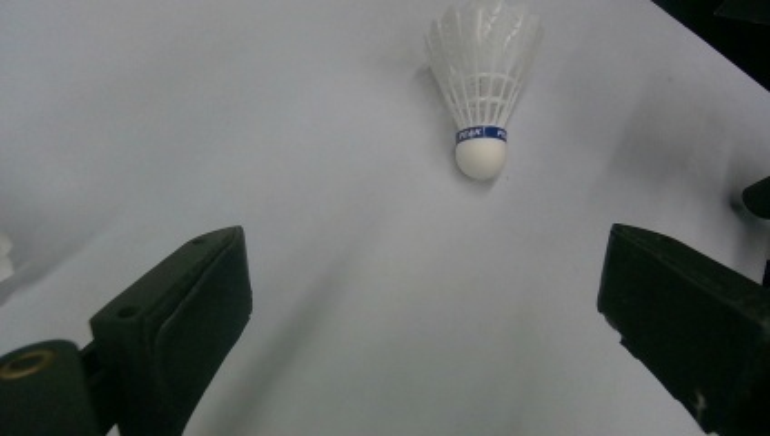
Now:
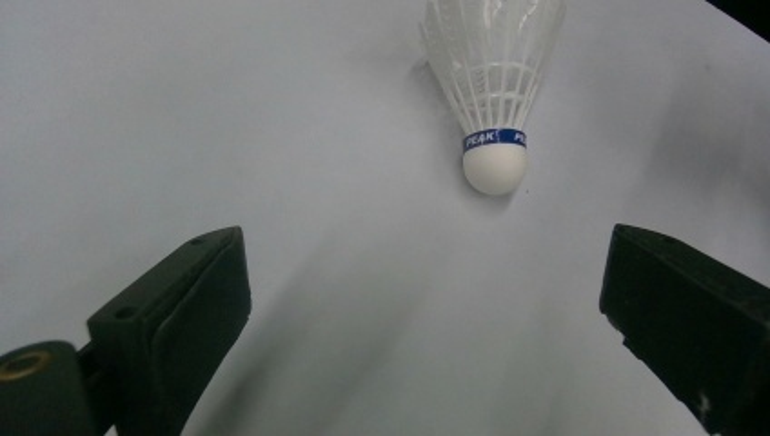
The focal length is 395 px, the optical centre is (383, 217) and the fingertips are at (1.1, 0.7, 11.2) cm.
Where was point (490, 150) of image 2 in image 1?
[478, 143]
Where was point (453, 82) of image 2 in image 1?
[450, 86]
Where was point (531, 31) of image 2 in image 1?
[514, 49]
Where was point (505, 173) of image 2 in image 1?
[489, 162]
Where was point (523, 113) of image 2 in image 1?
[506, 114]
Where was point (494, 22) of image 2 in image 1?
[485, 41]
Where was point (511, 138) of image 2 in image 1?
[494, 134]
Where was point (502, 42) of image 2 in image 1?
[490, 57]
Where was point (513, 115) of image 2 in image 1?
[497, 115]
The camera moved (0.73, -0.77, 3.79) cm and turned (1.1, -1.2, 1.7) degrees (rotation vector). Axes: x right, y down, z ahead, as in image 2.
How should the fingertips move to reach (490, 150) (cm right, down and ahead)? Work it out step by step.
Same point in image 1: (478, 143)
Lens distortion: small
With the camera's turn undone = (478, 143) rotated by (-1.1, 1.2, -1.7) degrees = (484, 148)
Parallax in x = 484 - 490 = -6 px, too small to triangulate
Depth by eye ≈ 15.1 cm
Right of the camera = (x - centre x) · depth / focal length = (490 - 383) · 15.1 / 395 = 4.1 cm
Down from the camera = (y - centre y) · depth / focal length = (150 - 217) · 15.1 / 395 = -2.6 cm
Offset = (right, down, depth) - fingertips = (4.1, -2.6, 15.1) - (1.1, 0.7, 11.2) = (3.0, -3.3, 3.9) cm
Is that point where the fingertips would close? no
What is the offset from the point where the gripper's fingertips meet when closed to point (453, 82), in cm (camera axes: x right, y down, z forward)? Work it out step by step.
Same point in image 1: (450, 86)
Lens distortion: small
With the camera's turn undone = (450, 86) rotated by (-1.1, 1.2, -1.7) degrees = (454, 92)
Parallax in y = 92 - 82 = 10 px
Pixels from centre = 92 - 217 = -125 px
Depth = (focal length · move down - pixels from centre · move ahead) / parallax = (395 · (-0.77) - (-125) · 3.79) / 10 = (-304.15 - (-473.75)) / 10 = 169.6 / 10 = 17.0 cm
Right of the camera = (x - centre x) · depth / focal length = (453 - 383) · 17.0 / 395 = 3.0 cm
Down from the camera = (y - centre y) · depth / focal length = (82 - 217) · 17.0 / 395 = -5.8 cm
Offset = (right, down, depth) - fingertips = (3.0, -5.8, 17.0) - (1.1, 0.7, 11.2) = (1.9, -6.5, 5.8) cm
Is that point where the fingertips would close? no
